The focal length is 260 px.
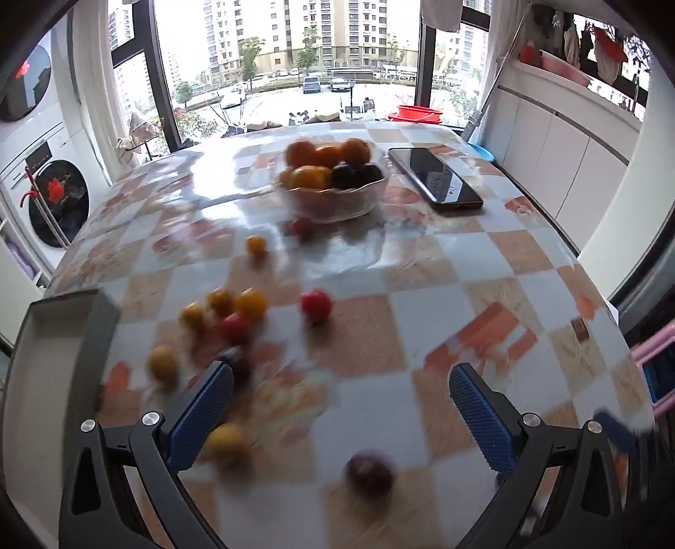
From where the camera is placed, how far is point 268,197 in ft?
0.861

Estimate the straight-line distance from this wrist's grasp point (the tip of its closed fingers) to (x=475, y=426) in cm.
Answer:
7.5

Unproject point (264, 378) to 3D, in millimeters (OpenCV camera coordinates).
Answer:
(-48, 56, 153)

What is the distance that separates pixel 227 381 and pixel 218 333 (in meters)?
0.072

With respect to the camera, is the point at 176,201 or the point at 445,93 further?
the point at 445,93

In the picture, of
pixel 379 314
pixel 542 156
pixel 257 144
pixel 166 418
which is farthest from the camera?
pixel 542 156

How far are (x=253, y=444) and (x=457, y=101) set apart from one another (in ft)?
7.219

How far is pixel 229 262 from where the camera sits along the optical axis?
212mm

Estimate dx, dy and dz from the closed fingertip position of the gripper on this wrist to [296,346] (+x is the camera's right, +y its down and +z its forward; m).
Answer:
(-0.028, 0.003, 0.035)

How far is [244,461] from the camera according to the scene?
0.399 feet

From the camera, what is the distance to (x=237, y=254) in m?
0.217

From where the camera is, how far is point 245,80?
1.749 m

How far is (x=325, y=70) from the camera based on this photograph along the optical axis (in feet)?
5.728

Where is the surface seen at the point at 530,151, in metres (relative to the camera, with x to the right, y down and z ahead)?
(1.179, -0.848, 1.131)

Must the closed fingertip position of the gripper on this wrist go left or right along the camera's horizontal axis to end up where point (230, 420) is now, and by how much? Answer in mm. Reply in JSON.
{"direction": "left", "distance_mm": 68}

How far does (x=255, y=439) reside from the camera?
0.427 ft

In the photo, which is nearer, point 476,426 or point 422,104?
point 476,426

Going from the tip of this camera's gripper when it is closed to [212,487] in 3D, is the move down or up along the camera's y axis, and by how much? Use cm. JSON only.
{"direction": "down", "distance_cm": 8.7}

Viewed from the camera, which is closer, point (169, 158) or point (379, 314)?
point (379, 314)

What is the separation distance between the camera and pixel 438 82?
1394mm

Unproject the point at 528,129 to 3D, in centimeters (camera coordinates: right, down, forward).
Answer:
(115.5, -97.3, 105.5)

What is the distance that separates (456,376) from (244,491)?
0.133 meters

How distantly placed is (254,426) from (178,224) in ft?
0.800

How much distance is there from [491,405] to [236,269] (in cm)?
20.1

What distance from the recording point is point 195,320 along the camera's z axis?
0.568 ft

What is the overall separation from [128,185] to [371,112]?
1.560 metres

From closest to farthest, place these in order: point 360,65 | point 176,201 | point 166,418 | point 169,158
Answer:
point 166,418
point 176,201
point 169,158
point 360,65
